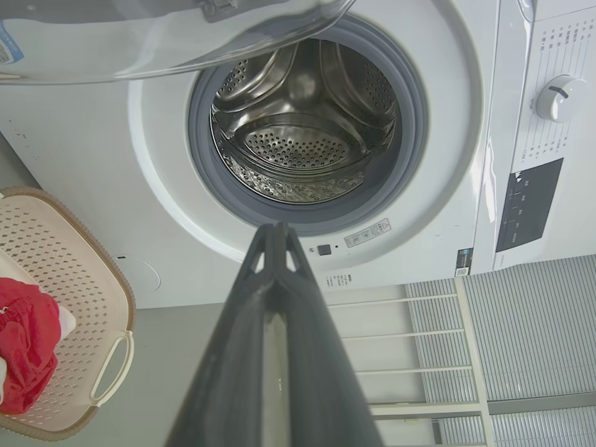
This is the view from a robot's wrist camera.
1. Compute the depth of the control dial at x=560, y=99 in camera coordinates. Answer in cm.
38.4
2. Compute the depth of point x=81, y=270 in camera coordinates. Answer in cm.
49.0
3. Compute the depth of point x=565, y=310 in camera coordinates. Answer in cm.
155.1
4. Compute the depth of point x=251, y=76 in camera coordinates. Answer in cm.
75.1
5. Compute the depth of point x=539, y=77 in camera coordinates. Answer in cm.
38.1
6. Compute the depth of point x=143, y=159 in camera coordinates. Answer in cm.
46.4
